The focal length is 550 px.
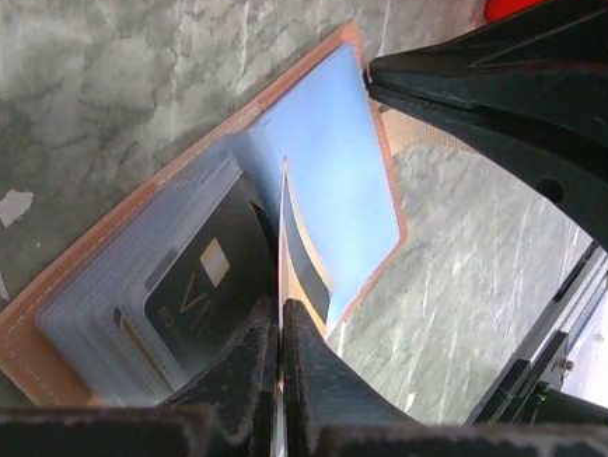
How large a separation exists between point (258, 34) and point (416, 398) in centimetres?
22.5

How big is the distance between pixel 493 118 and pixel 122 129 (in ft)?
0.373

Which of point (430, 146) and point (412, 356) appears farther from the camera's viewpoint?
point (412, 356)

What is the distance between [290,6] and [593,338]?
65.3 centimetres

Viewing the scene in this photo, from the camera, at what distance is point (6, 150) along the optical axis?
0.118 metres

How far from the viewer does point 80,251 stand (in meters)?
0.134

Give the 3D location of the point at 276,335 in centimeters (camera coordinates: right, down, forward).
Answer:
(-0.6, 2.2, 11.2)

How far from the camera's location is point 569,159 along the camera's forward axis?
159 mm

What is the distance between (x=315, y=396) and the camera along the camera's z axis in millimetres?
81

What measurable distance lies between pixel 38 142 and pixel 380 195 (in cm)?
13.6

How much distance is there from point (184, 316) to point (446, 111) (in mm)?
112

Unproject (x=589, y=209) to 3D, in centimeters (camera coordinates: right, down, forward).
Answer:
(8.1, -0.5, 15.7)

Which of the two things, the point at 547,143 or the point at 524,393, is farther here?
the point at 524,393

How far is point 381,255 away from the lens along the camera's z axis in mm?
240

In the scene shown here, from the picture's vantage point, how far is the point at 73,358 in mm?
126

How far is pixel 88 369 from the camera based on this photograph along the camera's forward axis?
0.414 ft

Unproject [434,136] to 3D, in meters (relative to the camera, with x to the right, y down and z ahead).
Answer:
(0.064, -0.045, 0.270)

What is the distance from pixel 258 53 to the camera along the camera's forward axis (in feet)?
0.561

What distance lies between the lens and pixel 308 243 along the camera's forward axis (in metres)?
0.187

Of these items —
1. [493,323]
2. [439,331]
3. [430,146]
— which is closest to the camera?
[430,146]

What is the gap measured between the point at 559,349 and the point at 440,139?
343 millimetres

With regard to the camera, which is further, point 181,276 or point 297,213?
point 297,213

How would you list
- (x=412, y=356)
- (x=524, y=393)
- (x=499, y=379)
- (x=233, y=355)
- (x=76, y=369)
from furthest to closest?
(x=524, y=393) → (x=499, y=379) → (x=412, y=356) → (x=76, y=369) → (x=233, y=355)
